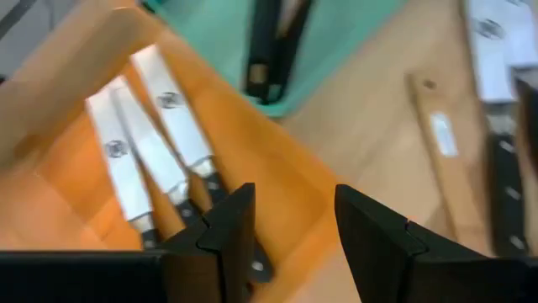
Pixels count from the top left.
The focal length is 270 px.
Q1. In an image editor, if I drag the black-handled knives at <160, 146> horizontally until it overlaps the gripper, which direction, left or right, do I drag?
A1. Right

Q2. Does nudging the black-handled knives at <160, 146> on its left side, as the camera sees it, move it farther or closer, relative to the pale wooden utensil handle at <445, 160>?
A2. Closer

